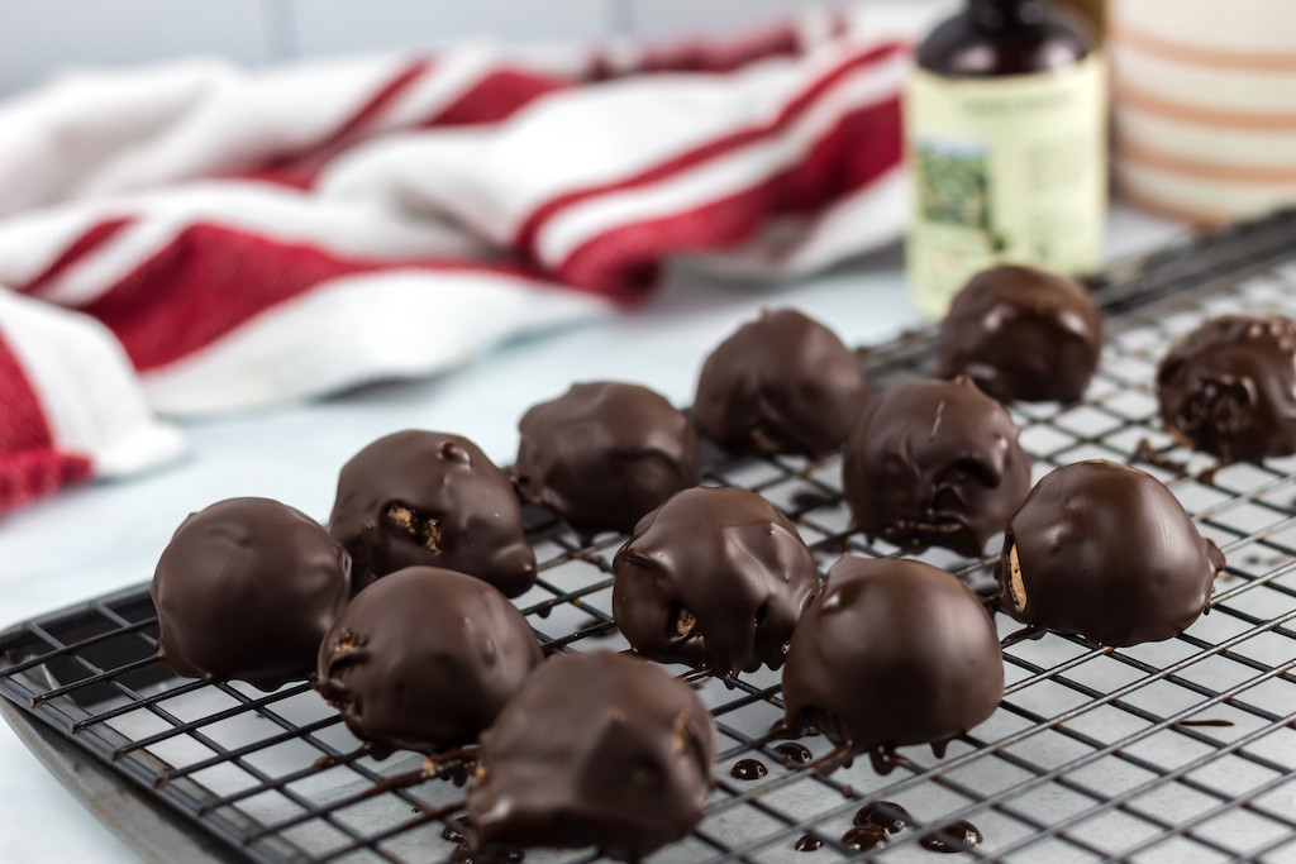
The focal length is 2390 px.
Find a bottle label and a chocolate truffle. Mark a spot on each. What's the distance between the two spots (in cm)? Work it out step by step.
Bottle label: pixel (1004, 173), depth ≈ 51.8 cm
Chocolate truffle: pixel (1104, 555), depth ≈ 36.1 cm
Offset across the image ≈ 7.5 cm
Depth offset = 51.8 − 36.1 = 15.7 cm
Total distance = √(offset across the image² + depth offset²) = √(7.5² + 15.7²) = 17.4 cm
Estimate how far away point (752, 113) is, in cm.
59.8
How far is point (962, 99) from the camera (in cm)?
51.0
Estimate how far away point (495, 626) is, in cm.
34.5
